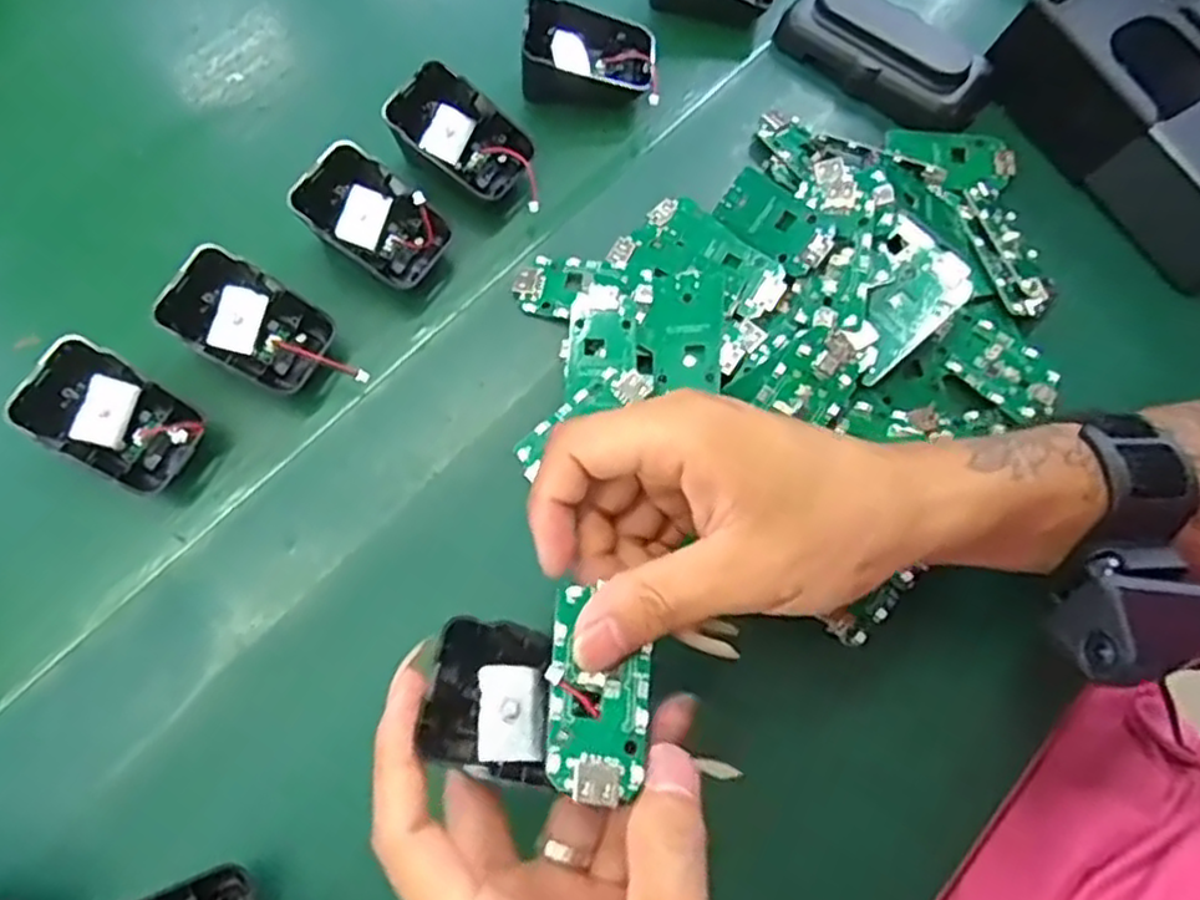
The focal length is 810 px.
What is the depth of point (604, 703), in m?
0.245
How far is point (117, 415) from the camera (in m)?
0.334
